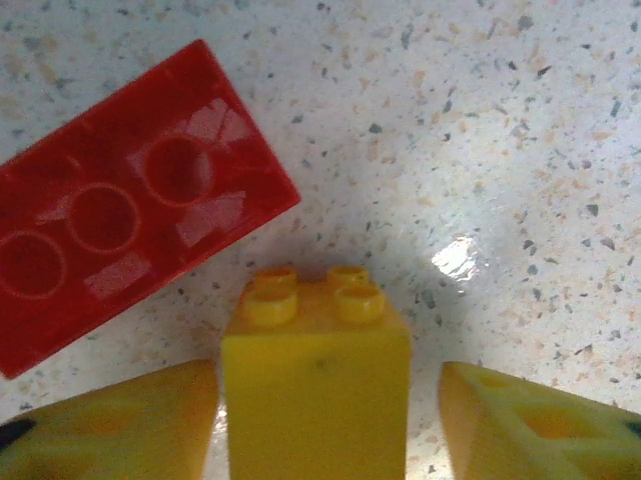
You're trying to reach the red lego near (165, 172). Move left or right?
left
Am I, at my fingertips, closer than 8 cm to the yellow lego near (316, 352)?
yep
